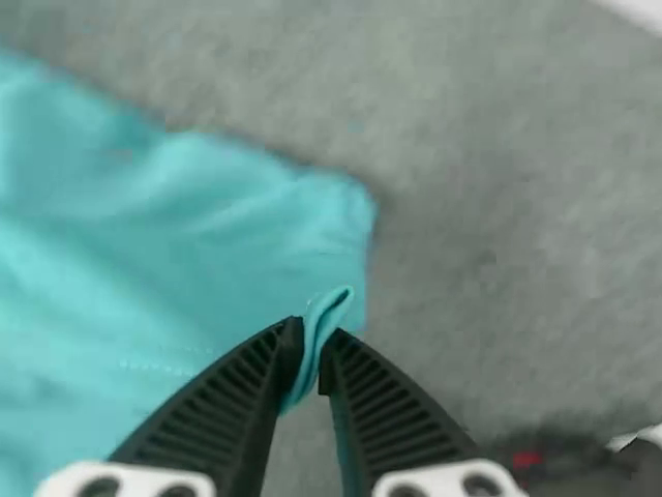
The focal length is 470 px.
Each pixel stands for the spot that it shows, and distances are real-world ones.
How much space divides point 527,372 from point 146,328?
0.755 feet

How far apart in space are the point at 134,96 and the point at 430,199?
0.580 feet

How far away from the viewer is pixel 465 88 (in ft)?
0.968

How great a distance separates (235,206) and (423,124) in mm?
128

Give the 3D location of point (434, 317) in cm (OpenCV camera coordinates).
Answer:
(5.8, 4.2, 28.7)

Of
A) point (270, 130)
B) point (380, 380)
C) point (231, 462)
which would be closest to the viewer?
point (231, 462)

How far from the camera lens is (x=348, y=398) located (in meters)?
0.099

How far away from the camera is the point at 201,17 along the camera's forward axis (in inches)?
10.19

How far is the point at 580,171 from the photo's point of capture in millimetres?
313

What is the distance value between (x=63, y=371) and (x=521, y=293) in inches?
10.27

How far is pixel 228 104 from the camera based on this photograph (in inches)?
10.28

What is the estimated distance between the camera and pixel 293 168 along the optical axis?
10.58 inches

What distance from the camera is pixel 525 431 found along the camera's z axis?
30.0cm

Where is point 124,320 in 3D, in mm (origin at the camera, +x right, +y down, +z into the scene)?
(-102, 34, 221)

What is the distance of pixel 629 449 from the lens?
258 mm

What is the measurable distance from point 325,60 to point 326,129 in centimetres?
4.1

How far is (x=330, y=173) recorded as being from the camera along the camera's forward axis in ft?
0.897

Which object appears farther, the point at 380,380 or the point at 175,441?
the point at 380,380

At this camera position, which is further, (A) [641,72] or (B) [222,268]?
(A) [641,72]

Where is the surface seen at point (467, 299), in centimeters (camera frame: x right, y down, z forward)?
(7.9, 3.2, 29.2)

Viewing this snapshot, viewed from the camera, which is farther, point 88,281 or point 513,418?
point 513,418

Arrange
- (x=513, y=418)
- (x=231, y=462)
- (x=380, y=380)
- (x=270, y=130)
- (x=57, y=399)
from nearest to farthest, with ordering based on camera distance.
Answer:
1. (x=231, y=462)
2. (x=380, y=380)
3. (x=57, y=399)
4. (x=270, y=130)
5. (x=513, y=418)

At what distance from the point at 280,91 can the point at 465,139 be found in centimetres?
11.8
